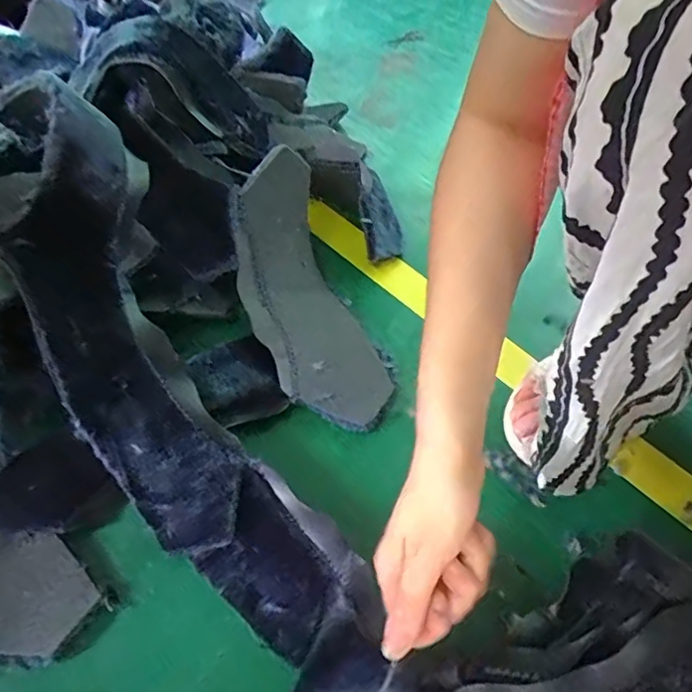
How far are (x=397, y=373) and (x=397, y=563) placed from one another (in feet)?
0.832

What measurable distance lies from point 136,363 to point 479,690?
349 millimetres

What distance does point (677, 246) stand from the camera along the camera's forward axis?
0.220 metres

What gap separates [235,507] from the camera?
45.7cm

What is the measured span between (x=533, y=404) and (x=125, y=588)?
37.8 centimetres

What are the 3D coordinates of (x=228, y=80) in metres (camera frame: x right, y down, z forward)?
(-0.145, -0.327, 0.690)

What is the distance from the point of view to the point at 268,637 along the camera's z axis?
41.7 centimetres

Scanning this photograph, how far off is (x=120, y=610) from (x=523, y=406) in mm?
378

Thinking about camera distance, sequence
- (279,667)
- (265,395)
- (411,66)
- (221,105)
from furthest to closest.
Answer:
(411,66) > (221,105) > (265,395) > (279,667)

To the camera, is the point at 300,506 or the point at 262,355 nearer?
the point at 300,506

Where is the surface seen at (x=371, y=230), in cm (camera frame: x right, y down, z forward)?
(2.8, -12.8, 62.2)

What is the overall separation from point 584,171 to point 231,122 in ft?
1.714

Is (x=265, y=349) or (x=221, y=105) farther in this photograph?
(x=221, y=105)

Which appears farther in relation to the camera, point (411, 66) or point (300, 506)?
point (411, 66)

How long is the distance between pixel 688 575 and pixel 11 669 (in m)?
0.481

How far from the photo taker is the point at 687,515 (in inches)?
18.99

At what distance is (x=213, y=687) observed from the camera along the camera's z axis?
1.332ft

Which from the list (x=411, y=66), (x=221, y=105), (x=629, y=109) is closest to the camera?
(x=629, y=109)

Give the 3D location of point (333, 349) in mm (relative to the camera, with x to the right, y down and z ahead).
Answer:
(-12, 3, 563)

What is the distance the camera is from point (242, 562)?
1.439 ft

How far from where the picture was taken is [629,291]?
24.7 cm

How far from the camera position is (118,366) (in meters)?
0.465

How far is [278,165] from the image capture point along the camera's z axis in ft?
1.869
